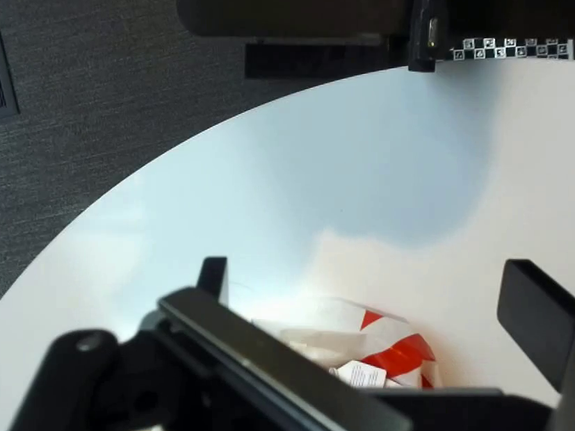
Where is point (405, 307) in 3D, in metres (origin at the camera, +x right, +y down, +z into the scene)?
(0.093, 0.073, 0.407)

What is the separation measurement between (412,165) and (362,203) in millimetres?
47

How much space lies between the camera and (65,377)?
90mm

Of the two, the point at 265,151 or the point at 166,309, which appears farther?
the point at 265,151

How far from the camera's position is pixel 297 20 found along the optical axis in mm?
369

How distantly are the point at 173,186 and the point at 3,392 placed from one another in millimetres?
231

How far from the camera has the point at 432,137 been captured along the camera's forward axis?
386mm

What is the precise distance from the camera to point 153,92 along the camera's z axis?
119.5 centimetres

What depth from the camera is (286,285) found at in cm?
40.8

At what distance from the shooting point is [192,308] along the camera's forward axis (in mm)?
113

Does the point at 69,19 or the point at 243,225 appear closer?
the point at 243,225

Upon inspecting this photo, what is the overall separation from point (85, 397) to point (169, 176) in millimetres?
321

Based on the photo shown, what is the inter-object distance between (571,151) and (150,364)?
372mm

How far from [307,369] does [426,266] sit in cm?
32.9

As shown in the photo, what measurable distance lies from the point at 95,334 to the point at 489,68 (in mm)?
357

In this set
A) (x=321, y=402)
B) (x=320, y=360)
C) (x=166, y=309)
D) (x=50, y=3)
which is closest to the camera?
(x=321, y=402)

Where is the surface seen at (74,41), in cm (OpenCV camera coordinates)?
(-50.8, -41.5, 118.9)

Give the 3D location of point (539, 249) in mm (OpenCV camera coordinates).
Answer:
(191, 26, 395)

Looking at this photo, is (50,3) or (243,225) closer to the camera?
(243,225)

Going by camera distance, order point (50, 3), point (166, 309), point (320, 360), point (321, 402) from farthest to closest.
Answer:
point (50, 3) → point (320, 360) → point (166, 309) → point (321, 402)

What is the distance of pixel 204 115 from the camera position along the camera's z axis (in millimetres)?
1197

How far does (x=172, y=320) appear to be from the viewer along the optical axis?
0.111 metres

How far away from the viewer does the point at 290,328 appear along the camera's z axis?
15.73 inches
